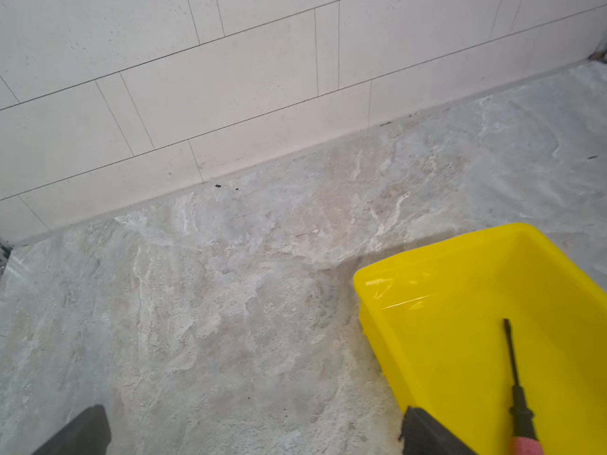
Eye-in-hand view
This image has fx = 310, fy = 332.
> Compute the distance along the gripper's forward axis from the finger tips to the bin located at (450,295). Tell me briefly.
Looks like 21.5 cm.
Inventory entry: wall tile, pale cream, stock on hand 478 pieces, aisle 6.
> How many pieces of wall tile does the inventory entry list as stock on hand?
The entry lists 478 pieces of wall tile on hand.
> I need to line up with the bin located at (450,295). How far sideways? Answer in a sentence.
My estimate is 21.5 cm to the right.
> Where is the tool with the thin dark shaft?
In the yellow container
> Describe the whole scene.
A grey, marbled stone-like surface meets a pale tiled wall with dark lines along the back. A bright yellow plastic container sits at the right with a screwdriver-like tool inside it. Two dark gripper fingertips show at the bottom edge of the photo.
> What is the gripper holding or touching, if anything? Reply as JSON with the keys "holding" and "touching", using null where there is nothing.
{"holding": null, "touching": null}
